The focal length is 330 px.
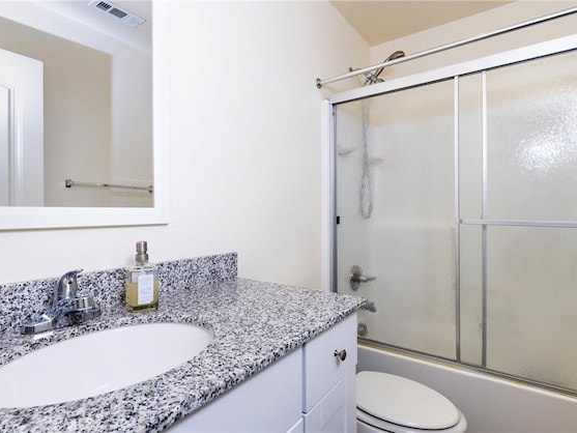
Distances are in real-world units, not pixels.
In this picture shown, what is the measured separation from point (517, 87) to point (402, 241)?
0.88 m

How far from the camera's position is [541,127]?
1.49m

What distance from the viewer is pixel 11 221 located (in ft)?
2.18

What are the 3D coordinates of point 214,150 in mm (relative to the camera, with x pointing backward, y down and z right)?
(-1133, -229, -257)

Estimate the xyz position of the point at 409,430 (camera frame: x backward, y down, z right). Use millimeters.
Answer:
(-1048, 675, 381)

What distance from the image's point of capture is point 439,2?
6.45 ft

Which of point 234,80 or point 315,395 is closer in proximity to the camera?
point 315,395

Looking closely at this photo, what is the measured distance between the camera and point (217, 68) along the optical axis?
115cm

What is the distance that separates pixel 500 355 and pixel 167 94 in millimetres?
1747

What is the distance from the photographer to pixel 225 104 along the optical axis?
118cm

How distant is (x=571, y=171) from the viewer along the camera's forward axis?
1420 mm

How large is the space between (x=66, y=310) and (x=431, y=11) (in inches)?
94.9

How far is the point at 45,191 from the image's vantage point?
0.75 metres

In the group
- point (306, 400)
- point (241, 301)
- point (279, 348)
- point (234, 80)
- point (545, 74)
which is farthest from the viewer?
point (545, 74)

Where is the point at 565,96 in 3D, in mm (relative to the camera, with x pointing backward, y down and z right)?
(-1439, -511, 1179)

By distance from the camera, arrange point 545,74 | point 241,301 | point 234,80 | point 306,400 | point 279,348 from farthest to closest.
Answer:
1. point 545,74
2. point 234,80
3. point 241,301
4. point 306,400
5. point 279,348

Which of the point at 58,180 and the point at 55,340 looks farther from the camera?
the point at 58,180

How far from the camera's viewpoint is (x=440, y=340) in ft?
5.48

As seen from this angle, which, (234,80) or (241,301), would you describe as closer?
(241,301)

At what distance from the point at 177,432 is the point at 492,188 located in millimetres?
1616

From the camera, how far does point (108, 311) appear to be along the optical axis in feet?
2.50

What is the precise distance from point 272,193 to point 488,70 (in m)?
1.08

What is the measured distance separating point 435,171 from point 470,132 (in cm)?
24
